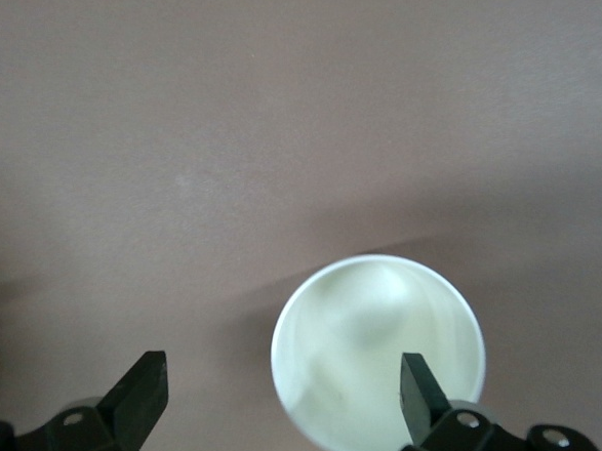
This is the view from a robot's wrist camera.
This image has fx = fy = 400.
### How far is the spot at (179,56) to the cup @ (377,355)?
about 20.3 centimetres

### how far away is the cup @ (377,355) from the camera in this shot
about 21.9 centimetres

### What's the depth to the spot at (179,56)?
about 22.9 centimetres

### From the camera's viewpoint, is the spot at (179,450) closer in than the spot at (431,286)? Answer yes or no.
no

### The spot at (447,258) is less than 10 centimetres from camera, true? Answer yes or no.
no

